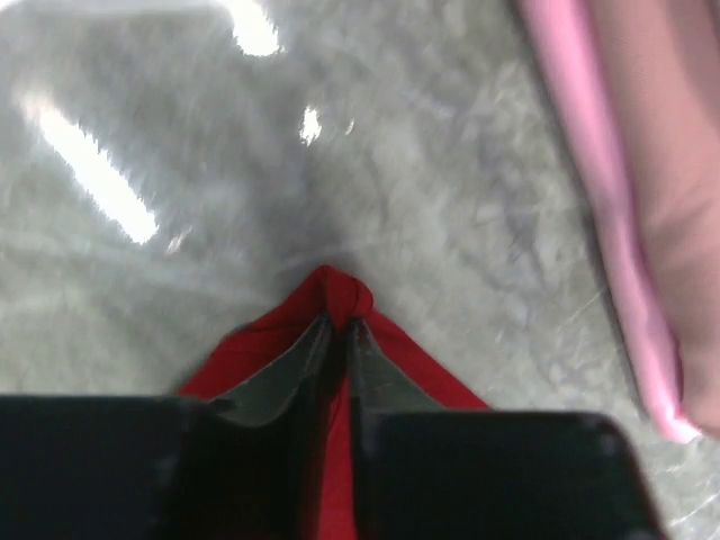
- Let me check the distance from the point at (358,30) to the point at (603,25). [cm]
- Around 6.5 centimetres
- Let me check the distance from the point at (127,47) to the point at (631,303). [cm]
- Around 18.4 centimetres
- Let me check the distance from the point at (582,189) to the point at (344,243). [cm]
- Around 8.8 centimetres
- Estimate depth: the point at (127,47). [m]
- Around 0.114 metres
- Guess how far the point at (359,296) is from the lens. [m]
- Around 0.150 metres
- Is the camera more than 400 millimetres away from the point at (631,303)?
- No
